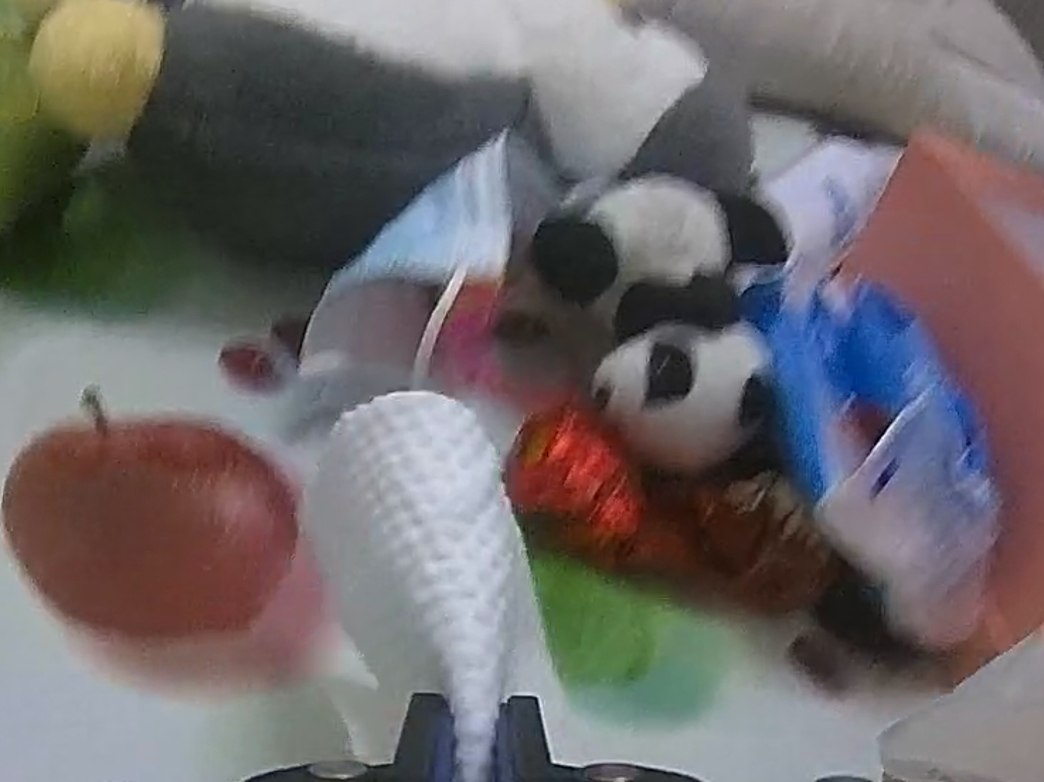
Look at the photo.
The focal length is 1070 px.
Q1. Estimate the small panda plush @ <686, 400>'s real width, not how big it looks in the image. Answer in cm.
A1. Around 5.9 cm.

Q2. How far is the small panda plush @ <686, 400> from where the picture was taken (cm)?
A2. Around 33.5 cm.

